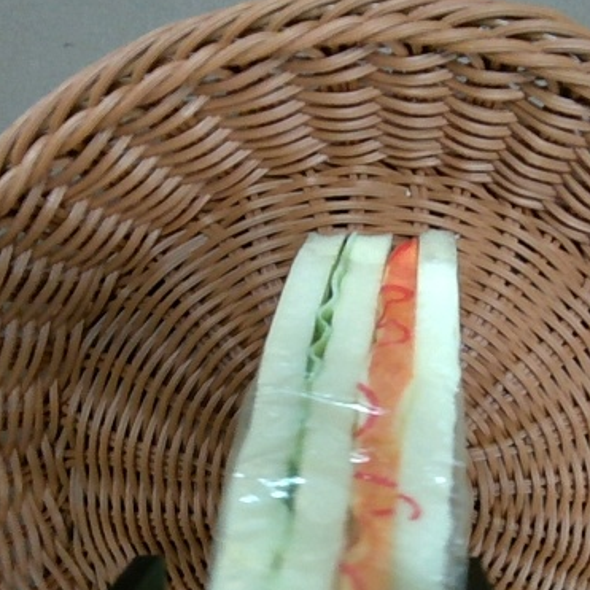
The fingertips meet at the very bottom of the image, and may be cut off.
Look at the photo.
With respect to the fingers, the basket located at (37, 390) is located on the left.
The gripper is lined up with the sandwich once it moves 0.9 cm right and 2.7 cm up.
In the pointing direction, the distance still to close between the jaws and the basket is 4.9 cm.
